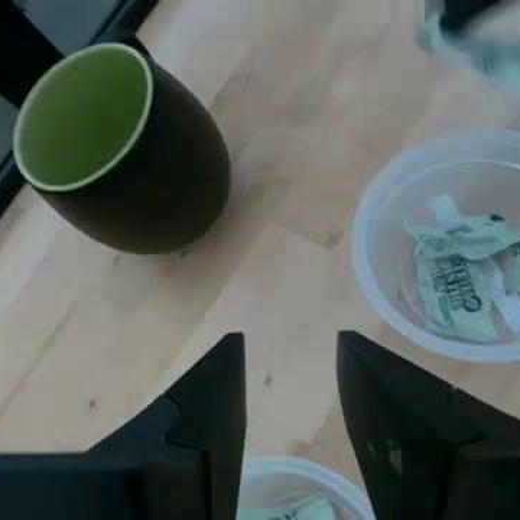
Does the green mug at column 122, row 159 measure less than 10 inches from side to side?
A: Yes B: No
A: Yes
